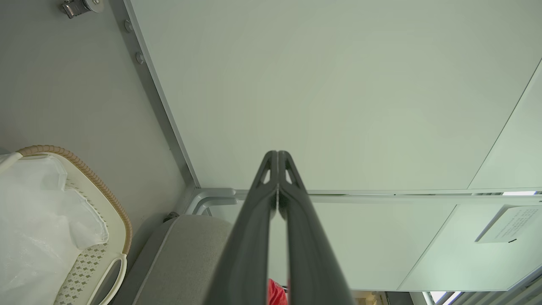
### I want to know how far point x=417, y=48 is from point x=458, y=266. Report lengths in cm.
As the crow flies, point x=417, y=48 to point x=458, y=266 is 120.1 cm.

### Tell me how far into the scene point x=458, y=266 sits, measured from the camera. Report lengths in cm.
By my estimate, point x=458, y=266 is 106.8 cm from the camera.

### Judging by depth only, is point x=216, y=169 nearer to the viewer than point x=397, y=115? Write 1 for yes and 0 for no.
0

